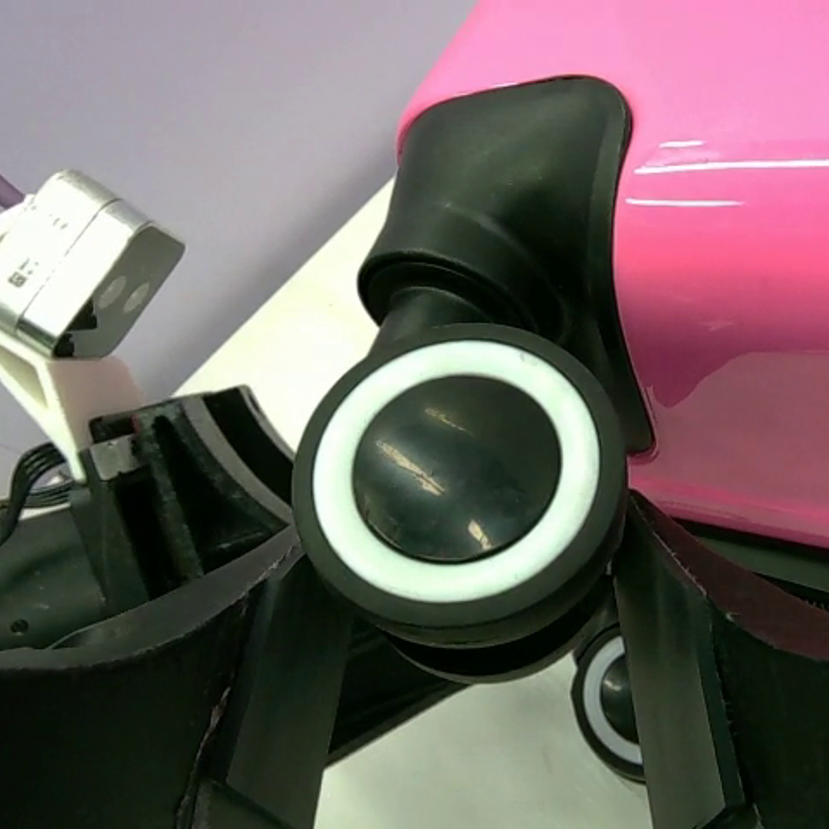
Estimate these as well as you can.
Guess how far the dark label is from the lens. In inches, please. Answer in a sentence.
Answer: Its depth is about 7.0 inches.
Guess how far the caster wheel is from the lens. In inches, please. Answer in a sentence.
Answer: Its depth is about 3.9 inches.
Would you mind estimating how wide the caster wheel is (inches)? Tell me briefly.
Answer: Looks like 1.9 inches.
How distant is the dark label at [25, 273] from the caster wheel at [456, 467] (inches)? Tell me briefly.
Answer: approx 5.9 inches
